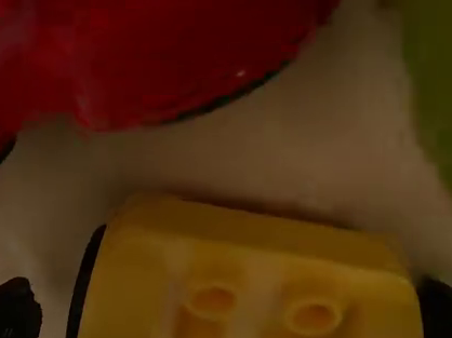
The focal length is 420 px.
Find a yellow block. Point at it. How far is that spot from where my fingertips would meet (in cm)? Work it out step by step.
Where the fingertips would meet: pixel (223, 304), depth ≈ 9.5 cm
Yellow block: pixel (250, 320), depth ≈ 7.1 cm
Ahead = object depth - fingertip depth = 7.1 - 9.5 = -2.4 cm
Right of the fingertips ≈ 0.4 cm
Down from the fingertips ≈ -0.6 cm
Total distance = √(ahead² + right² + down²) = √((-2.4)² + 0.4² + (-0.6)²) = 2.5 cm
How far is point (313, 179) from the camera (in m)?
0.081
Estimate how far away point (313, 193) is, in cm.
8.3
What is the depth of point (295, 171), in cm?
8.0
